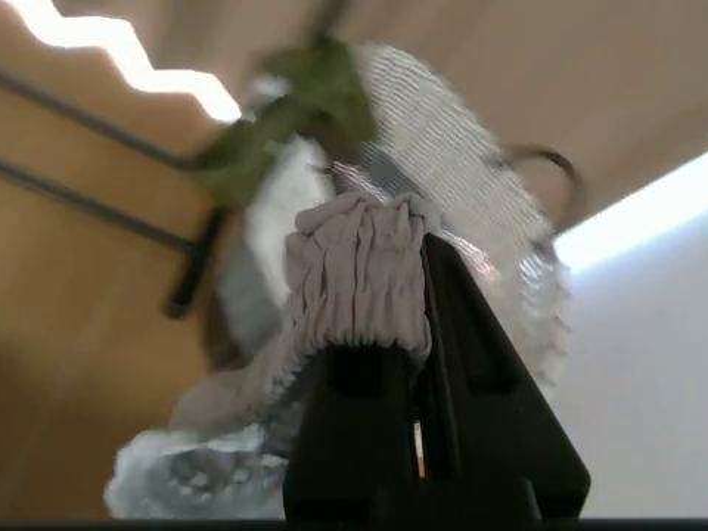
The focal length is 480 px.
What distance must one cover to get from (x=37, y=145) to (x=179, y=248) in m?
0.258

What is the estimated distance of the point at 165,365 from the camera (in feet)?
2.297

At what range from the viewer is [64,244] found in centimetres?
70.3

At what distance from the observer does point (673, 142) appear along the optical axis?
2.802ft

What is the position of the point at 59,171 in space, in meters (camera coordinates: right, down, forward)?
(-0.448, -0.143, 0.736)

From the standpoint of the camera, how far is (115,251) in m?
0.729

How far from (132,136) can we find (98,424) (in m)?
0.467

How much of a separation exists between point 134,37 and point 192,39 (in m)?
0.105

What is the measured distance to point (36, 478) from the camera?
58.8cm

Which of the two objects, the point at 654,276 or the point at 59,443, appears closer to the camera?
the point at 59,443

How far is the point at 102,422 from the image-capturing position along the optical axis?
63.8 cm

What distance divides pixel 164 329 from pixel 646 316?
790mm

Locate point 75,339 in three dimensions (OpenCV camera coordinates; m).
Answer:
(-0.380, 0.102, 0.661)

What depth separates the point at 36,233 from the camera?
69.0 cm

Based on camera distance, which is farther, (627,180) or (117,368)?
(627,180)

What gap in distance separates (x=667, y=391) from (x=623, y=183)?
16.63 inches

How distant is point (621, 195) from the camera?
94.4 centimetres

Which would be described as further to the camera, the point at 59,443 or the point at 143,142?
the point at 143,142

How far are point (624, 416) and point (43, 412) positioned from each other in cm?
85.4

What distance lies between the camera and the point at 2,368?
0.609 meters

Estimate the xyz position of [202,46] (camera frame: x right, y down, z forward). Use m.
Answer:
(-0.285, -0.414, 0.908)
